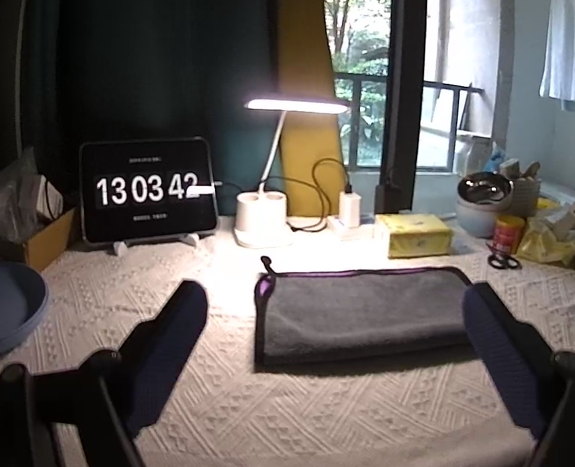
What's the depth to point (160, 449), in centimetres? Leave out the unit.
24.2
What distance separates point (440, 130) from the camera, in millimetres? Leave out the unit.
2443
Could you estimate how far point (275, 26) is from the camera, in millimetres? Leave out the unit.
549
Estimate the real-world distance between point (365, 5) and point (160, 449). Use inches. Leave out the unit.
106.2
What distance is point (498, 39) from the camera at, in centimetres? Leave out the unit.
189.7
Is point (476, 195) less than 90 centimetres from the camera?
yes
